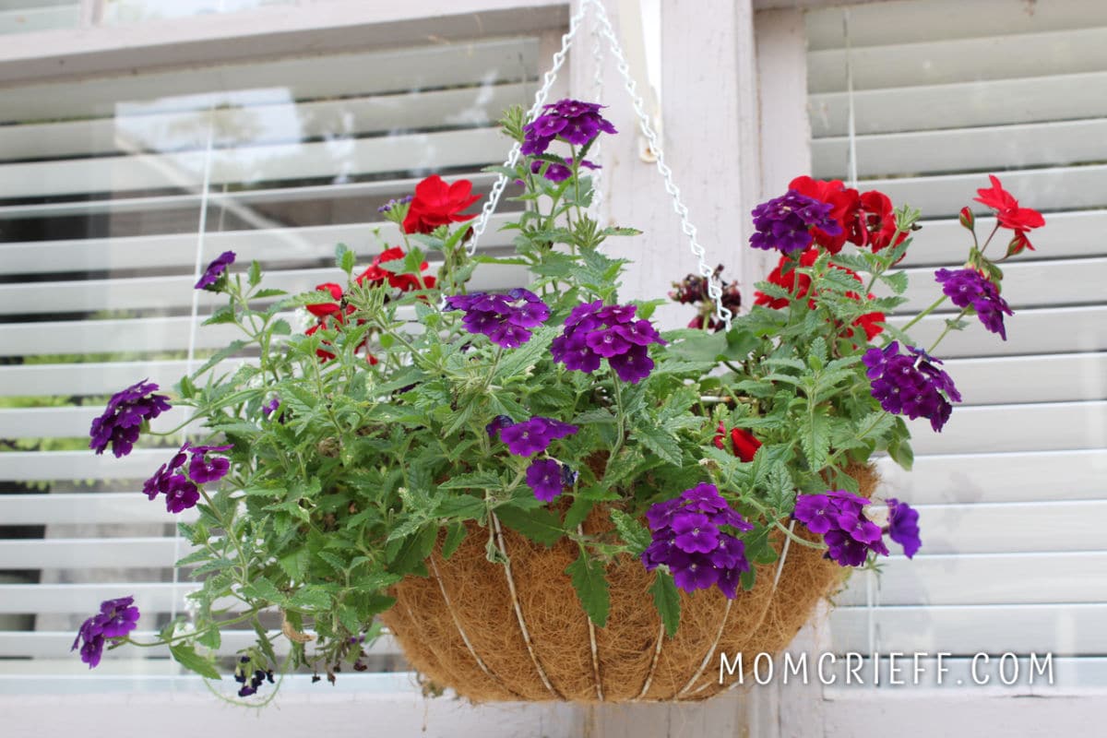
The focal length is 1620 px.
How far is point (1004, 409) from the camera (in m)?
1.405
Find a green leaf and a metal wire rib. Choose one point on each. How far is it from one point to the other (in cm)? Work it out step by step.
Green leaf: pixel (591, 588), depth ≈ 98.8 cm
Metal wire rib: pixel (520, 610), depth ≈ 103.7 cm
Difference across the image ≈ 4.9 cm
Depth difference = 103.7 − 98.8 = 4.9 cm
Total distance = √(difference across the image² + depth difference²) = √(4.9² + 4.9²) = 6.9 cm
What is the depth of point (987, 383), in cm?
141.3
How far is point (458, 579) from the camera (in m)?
1.039
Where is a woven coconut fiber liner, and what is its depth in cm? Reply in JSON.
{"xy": [581, 653], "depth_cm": 105.2}
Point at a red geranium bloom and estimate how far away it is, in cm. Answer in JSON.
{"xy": [1011, 214], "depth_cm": 105.7}
